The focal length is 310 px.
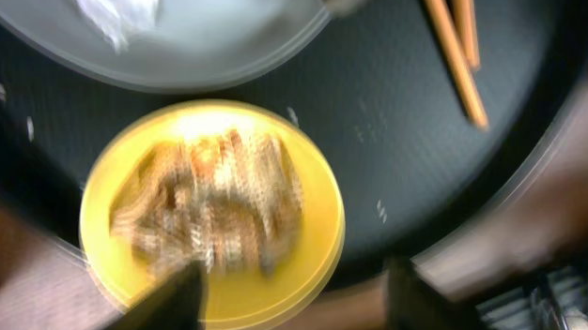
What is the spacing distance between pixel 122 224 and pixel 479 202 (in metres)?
0.234

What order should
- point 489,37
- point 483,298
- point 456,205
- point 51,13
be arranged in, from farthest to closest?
1. point 483,298
2. point 456,205
3. point 489,37
4. point 51,13

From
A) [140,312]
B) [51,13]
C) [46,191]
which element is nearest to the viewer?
[140,312]

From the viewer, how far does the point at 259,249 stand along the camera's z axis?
0.185 m

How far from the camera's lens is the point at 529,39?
0.195 m

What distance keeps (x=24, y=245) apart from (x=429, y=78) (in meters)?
0.270

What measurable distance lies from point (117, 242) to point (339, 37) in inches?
6.61

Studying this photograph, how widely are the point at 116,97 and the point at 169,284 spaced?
5.14 inches

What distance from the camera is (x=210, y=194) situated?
0.573ft

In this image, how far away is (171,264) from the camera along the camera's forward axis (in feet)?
0.577

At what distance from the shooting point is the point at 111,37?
0.490 feet

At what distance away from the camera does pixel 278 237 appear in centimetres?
18.8

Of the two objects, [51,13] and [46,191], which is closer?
[51,13]

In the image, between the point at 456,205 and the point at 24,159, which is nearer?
the point at 24,159

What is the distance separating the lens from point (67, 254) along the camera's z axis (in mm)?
177

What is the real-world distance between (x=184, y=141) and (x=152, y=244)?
0.061m

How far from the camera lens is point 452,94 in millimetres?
198

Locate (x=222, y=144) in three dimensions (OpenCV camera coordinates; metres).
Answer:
(-0.040, -0.011, 0.172)

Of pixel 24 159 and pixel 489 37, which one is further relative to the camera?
pixel 489 37

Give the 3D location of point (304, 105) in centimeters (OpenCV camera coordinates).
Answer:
(0.7, -3.6, 18.4)

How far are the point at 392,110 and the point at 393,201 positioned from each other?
2.56 inches

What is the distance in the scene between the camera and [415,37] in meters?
0.183

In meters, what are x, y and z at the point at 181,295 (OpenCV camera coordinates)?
(-0.028, 0.032, 0.075)
